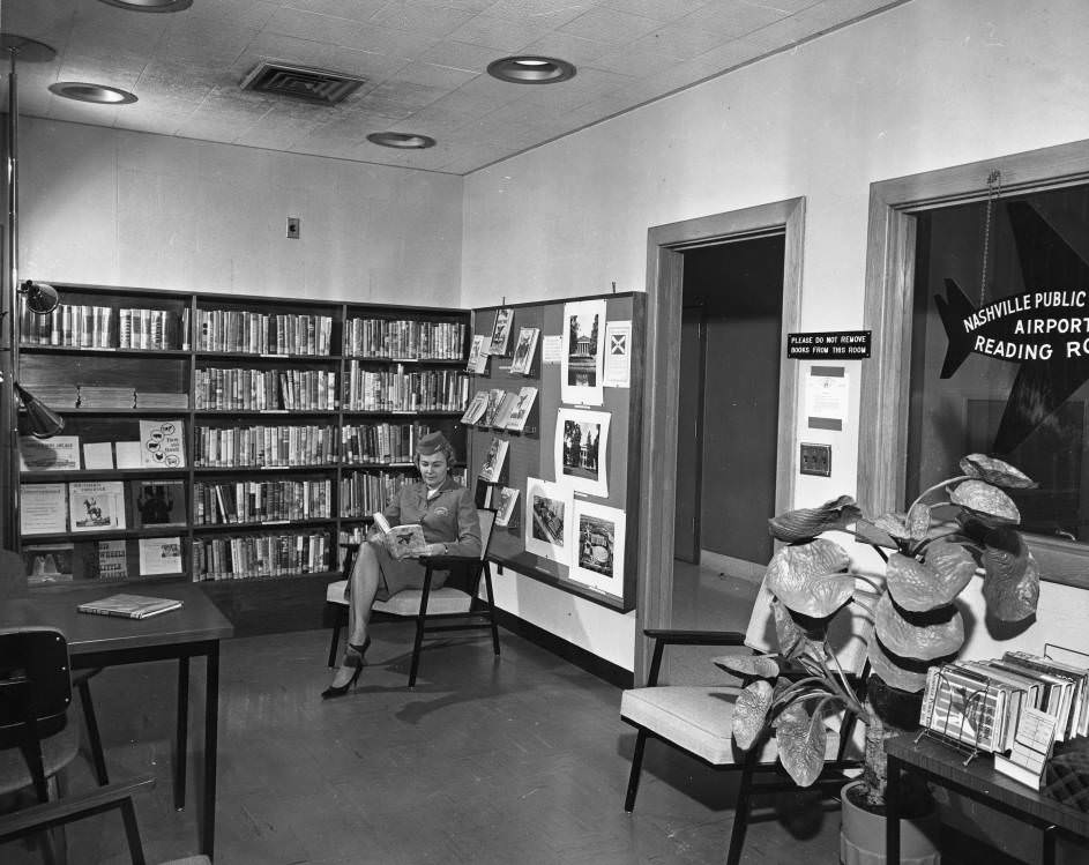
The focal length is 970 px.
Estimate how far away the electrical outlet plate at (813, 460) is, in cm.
407.8
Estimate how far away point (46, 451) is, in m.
5.938
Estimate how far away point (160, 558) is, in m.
6.254
